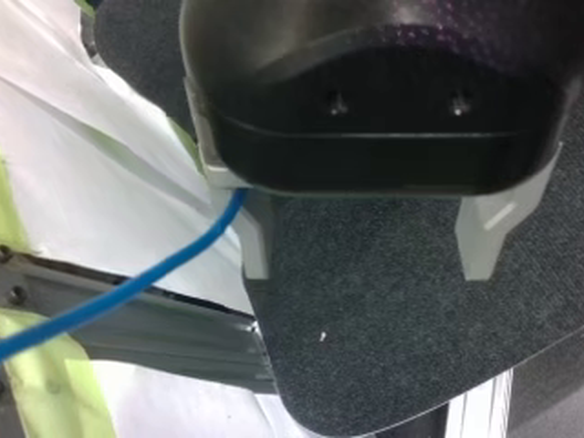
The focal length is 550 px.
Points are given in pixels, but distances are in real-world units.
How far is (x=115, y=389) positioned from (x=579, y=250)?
0.399m

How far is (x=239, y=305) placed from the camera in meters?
0.580

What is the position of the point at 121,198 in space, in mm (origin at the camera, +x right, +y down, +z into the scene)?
(-157, -19, 525)

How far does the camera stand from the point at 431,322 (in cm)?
52.0

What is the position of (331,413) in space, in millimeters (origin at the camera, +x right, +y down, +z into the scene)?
(36, 178, 501)

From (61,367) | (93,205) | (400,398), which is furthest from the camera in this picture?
(400,398)

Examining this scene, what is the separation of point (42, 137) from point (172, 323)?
0.617 ft

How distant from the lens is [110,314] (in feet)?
1.278

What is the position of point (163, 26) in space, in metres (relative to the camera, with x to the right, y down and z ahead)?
(-0.185, -0.278, 0.827)

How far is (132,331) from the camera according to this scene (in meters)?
0.398

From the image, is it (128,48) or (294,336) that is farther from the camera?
(128,48)

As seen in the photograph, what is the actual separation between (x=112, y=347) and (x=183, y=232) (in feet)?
0.797

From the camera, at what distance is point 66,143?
0.507 m

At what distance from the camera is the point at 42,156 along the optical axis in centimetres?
45.2

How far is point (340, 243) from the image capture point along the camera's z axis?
1.976 ft

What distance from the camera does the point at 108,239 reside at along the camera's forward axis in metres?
0.445

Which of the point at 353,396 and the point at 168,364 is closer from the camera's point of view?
the point at 168,364

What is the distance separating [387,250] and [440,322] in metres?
0.093

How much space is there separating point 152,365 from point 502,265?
32.2cm

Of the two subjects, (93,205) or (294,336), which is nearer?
(93,205)

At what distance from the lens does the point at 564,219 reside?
49.5 centimetres

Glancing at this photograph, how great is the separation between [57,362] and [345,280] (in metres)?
0.336

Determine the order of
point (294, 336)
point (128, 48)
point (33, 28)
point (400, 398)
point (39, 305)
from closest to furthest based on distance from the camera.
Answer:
point (39, 305), point (400, 398), point (294, 336), point (33, 28), point (128, 48)
